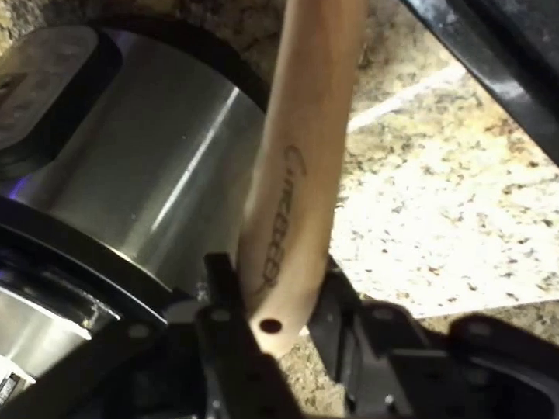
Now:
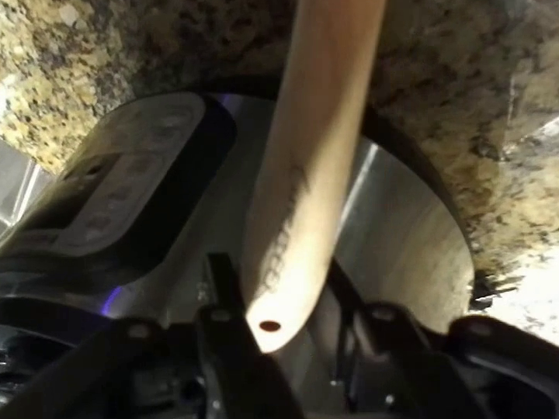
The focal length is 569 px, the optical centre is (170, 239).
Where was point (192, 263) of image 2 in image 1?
[78, 162]
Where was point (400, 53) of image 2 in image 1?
[255, 9]
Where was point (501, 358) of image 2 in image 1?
on the gripper
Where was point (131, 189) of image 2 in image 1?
[33, 102]
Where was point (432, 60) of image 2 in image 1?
[278, 17]
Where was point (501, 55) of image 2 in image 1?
hidden
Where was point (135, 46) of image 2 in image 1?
out of view
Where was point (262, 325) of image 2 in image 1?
moved
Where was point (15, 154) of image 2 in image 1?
out of view
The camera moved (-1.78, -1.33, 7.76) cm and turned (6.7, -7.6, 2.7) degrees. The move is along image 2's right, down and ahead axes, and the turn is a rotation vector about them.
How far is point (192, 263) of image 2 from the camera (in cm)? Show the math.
In image 1: (78, 162)
Lens distortion: small
Without the rotation = (78, 162) rotated by (-6.7, 7.6, -2.7) degrees = (153, 232)
Shift in x = 153 − 192 = -39 px
Pixels from centre = 153 − 170 = -17 px
Depth = (focal length × move right − pixels from centre × move ahead) / shift = (569 × (-1.78) − (-17) × 7.76) / (-39) = (-1012.82 − (-131.92)) / (-39) = -880.9 / (-39) = 22.6 cm
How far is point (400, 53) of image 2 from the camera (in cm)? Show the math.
In image 1: (255, 9)
Lens distortion: small
Without the rotation = (255, 9) rotated by (-6.7, 7.6, -2.7) degrees = (320, 73)
Shift in x = 320 − 400 = -80 px
Pixels from centre = 320 − 170 = 150 px
Depth = (focal length × move right − pixels from centre × move ahead) / shift = (569 × (-1.78) − 150 × 7.76) / (-80) = (-1012.82 − 1164) / (-80) = -2176.82 / (-80) = 27.2 cm
